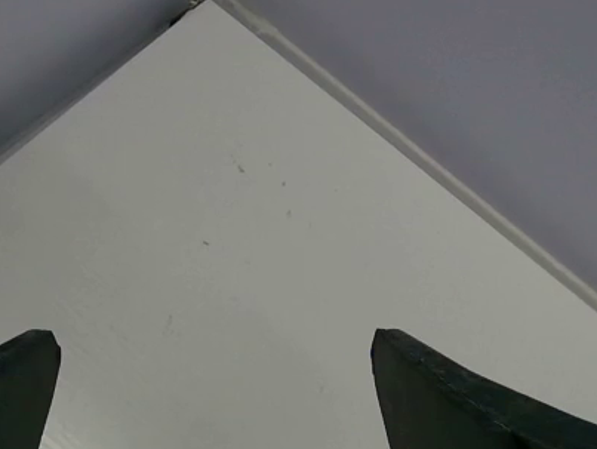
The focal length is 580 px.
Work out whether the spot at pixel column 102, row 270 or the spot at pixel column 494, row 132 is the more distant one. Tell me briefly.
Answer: I think the spot at pixel column 494, row 132.
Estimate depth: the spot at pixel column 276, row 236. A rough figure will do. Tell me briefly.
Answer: The camera is 0.46 metres from the spot at pixel column 276, row 236.
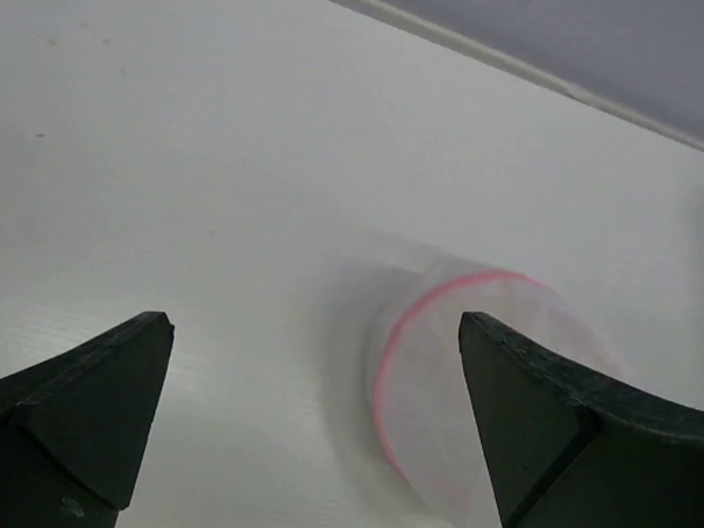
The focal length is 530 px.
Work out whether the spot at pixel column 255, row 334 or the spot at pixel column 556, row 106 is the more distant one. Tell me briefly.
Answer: I think the spot at pixel column 556, row 106.
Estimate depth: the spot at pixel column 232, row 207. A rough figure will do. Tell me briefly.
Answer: The camera is 0.40 metres from the spot at pixel column 232, row 207.
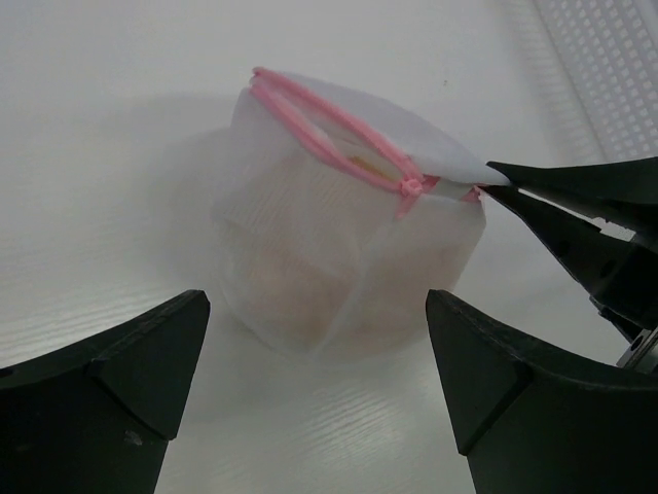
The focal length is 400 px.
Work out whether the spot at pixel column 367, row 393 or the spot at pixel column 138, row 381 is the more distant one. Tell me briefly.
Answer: I think the spot at pixel column 367, row 393.
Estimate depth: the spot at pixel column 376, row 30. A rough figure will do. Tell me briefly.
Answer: The camera is 0.36 metres from the spot at pixel column 376, row 30.
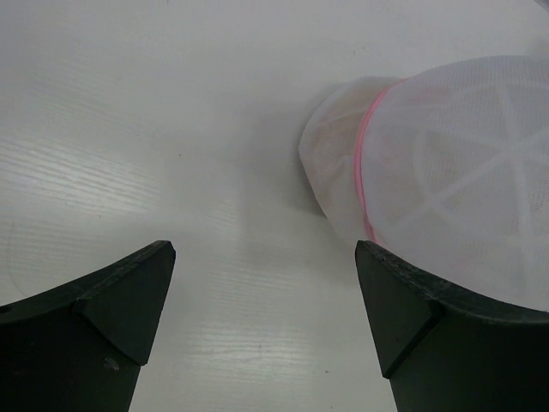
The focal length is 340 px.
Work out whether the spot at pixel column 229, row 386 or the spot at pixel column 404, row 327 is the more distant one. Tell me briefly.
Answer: I think the spot at pixel column 229, row 386.
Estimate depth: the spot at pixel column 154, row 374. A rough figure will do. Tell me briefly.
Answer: The camera is 0.26 metres from the spot at pixel column 154, row 374.
